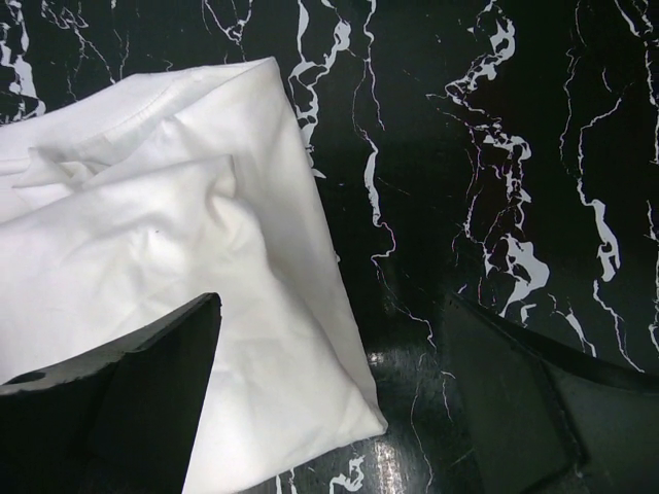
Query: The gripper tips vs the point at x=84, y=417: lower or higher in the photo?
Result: higher
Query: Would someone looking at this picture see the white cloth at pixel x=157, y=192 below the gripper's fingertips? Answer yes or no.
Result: no
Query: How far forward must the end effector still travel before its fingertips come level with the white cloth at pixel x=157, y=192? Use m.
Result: 0.083 metres
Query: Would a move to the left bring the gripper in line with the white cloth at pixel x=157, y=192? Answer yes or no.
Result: yes
